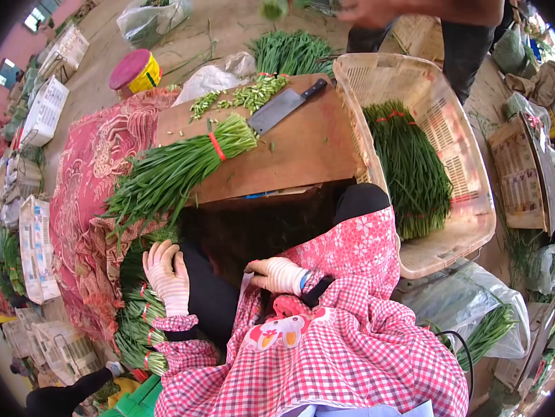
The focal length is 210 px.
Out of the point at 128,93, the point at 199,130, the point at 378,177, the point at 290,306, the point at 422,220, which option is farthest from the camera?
the point at 128,93

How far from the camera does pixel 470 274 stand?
0.445m

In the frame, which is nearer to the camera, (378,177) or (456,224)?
(378,177)

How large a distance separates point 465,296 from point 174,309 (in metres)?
0.729

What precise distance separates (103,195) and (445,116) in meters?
1.293

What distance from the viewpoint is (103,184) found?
1.872 ft

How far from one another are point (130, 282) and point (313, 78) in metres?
0.997

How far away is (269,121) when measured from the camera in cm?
57.9

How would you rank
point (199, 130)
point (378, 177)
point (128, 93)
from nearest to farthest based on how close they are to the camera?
point (378, 177)
point (199, 130)
point (128, 93)

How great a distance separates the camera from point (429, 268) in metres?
0.442

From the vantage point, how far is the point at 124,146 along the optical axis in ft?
2.138

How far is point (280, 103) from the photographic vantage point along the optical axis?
57.7 centimetres

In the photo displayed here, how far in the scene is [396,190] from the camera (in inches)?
27.02

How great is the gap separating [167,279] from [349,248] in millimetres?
370

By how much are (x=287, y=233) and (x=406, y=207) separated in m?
0.476

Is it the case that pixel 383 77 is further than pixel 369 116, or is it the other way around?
pixel 369 116

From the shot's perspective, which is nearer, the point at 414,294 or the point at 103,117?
the point at 414,294

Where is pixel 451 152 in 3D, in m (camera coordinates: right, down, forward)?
(0.686, -0.226, 0.612)

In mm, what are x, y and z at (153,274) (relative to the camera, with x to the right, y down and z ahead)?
(-262, 137, 376)

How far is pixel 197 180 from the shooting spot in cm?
53.8

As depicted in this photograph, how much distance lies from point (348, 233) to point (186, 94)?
2.888 ft

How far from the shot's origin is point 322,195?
842 mm

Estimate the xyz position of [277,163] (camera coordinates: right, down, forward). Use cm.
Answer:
(-0.1, -12.3, 57.2)
